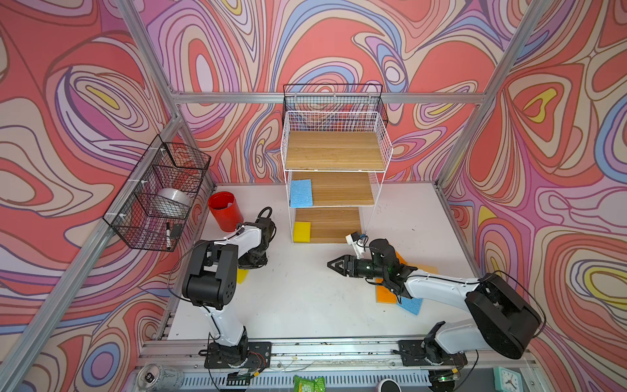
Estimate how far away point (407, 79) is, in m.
0.911
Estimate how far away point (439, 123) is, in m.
1.045
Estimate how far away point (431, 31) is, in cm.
79.8
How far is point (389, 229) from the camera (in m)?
1.063
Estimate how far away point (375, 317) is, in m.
0.824
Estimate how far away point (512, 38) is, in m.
0.797
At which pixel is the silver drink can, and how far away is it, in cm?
(156, 377), 58.6 cm
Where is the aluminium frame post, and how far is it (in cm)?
(530, 16), 74.0 cm
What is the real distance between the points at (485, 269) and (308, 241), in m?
0.722
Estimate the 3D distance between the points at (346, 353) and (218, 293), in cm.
49.9
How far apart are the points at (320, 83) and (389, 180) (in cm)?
61.6
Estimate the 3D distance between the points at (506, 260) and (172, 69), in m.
1.367
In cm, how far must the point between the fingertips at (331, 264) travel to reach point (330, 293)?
12.8
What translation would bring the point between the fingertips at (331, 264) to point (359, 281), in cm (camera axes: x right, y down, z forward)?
11.1, 8.4, 8.0
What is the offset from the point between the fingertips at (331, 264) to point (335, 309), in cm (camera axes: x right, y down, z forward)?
1.4, 16.4, 1.8
